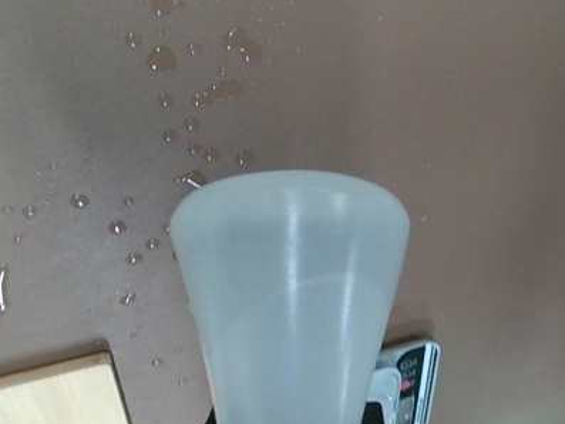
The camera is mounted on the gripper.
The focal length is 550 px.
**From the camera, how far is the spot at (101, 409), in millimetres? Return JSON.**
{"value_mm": 446}

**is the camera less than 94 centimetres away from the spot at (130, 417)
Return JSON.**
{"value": true}

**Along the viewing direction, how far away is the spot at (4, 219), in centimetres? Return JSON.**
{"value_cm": 36.7}

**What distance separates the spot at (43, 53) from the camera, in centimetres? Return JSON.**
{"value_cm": 32.7}

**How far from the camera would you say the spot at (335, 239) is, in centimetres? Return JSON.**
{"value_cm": 12.7}

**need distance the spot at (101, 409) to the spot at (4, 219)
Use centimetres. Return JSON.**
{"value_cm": 17.4}

